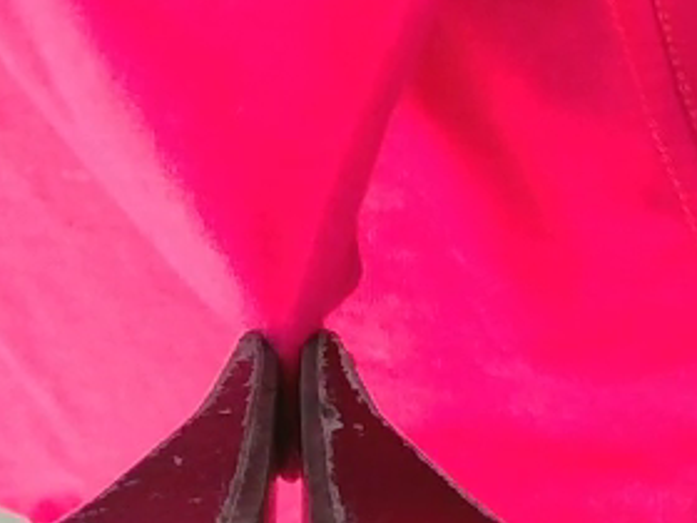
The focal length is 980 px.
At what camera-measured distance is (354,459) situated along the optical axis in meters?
0.095

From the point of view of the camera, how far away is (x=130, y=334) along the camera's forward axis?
11.45 inches

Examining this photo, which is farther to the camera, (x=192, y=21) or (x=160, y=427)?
(x=160, y=427)

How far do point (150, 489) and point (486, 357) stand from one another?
0.458 feet

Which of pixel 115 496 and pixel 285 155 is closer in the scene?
pixel 115 496

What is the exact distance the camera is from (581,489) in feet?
0.702

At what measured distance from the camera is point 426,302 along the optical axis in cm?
22.4

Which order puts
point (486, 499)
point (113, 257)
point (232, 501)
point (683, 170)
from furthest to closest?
point (113, 257) → point (486, 499) → point (683, 170) → point (232, 501)

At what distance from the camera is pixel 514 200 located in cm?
19.8

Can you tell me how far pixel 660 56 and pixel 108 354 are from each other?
19.4cm

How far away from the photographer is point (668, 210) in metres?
0.180

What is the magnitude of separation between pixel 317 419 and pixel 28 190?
209 mm

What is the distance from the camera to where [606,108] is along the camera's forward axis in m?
0.179

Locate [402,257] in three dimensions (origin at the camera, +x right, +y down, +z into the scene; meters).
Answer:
(0.012, -0.001, 0.223)

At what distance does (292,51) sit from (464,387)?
100 mm

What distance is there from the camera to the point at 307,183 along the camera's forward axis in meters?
0.152

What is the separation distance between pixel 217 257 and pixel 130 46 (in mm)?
41

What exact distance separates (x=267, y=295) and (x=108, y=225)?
0.143 m

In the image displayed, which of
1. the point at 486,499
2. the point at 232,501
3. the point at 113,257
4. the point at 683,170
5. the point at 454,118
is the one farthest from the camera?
the point at 113,257

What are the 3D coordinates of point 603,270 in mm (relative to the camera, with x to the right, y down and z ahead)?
(50, 2, 192)

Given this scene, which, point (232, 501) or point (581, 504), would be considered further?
point (581, 504)

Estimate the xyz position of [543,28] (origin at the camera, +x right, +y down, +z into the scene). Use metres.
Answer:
(0.036, -0.043, 0.180)

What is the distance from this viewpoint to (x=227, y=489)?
3.42 inches
